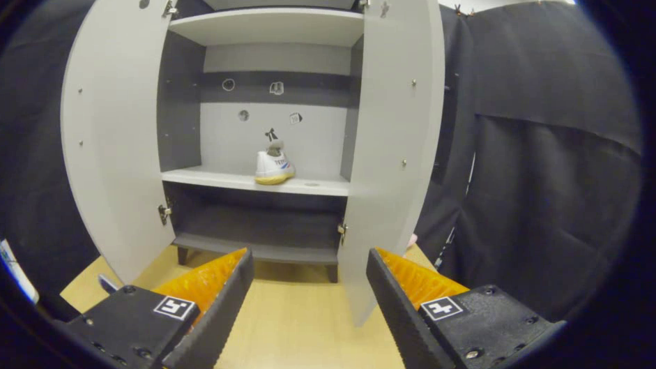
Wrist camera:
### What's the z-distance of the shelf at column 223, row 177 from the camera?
Around 50.3 centimeters

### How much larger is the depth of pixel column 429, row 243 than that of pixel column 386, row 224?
Around 95.2 centimeters

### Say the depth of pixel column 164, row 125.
Around 43.6 centimeters

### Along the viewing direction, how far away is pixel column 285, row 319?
Around 44.5 centimeters

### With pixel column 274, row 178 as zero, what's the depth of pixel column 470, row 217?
Around 58.8 centimeters

